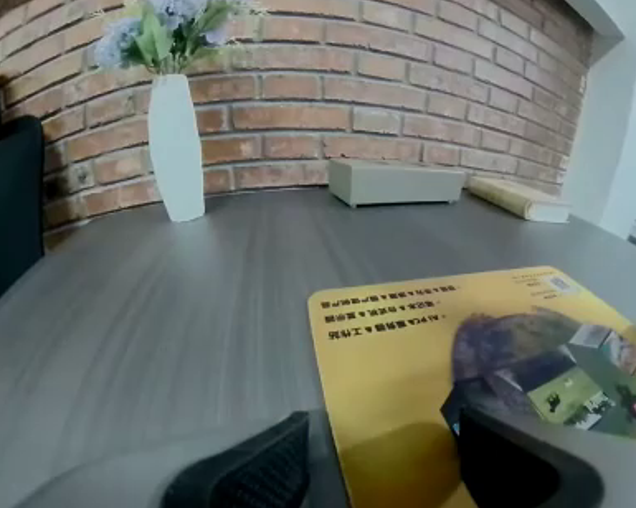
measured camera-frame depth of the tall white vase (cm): 35
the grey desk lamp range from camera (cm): No grey desk lamp in this image.
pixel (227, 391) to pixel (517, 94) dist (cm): 89
